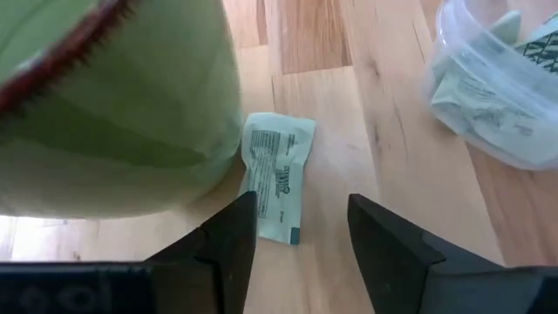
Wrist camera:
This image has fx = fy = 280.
Question: If a cursor moved straight across the picture from right to left, would it pass the green cup @ <104, 104> before the single pale green-and-white packet @ <278, 174>?
Answer: No

Question: From the camera's view, to catch the green cup @ <104, 104> before it topples sideways into the single pale green-and-white packet @ <278, 174>, put the support on its right or left side?
Answer: Right

Question: If a torch held at the camera lights two identical objects, which ends up lit more weakly, the green cup @ <104, 104> or the single pale green-and-white packet @ <278, 174>?
Answer: The single pale green-and-white packet

